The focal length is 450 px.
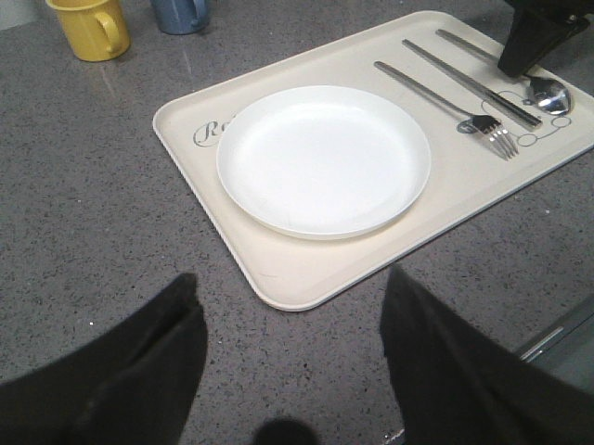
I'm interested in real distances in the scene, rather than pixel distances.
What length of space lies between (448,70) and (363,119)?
12.2cm

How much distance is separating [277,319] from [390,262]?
91 mm

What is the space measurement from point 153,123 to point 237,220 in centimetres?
14.0

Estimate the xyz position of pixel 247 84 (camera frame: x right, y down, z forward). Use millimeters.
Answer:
(-53, -124, 482)

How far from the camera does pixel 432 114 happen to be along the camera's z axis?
443 mm

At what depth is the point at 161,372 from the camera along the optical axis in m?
0.09

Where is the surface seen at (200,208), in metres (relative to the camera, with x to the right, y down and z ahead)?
(-0.081, 0.005, 0.379)

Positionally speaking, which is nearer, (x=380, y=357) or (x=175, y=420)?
(x=175, y=420)

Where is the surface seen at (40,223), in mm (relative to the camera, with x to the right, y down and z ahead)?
(-210, 18, 374)

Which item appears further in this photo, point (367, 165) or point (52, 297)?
point (367, 165)

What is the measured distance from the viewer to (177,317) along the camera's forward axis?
0.314ft

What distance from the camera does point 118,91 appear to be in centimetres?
48.9

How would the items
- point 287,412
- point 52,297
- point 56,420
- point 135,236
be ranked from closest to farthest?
point 56,420, point 287,412, point 52,297, point 135,236

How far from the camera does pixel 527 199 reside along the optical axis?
0.37 meters

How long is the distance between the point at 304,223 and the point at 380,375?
127 mm

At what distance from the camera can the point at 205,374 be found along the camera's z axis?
289mm

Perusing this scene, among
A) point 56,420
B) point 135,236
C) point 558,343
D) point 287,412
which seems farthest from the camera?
point 135,236

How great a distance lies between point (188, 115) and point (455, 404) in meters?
0.42

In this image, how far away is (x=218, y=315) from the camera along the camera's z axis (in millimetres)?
315

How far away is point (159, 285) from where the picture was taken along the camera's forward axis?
33.3 cm

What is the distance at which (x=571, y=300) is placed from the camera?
0.31 metres

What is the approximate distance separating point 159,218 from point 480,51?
386mm

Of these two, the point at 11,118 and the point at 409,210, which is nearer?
the point at 409,210
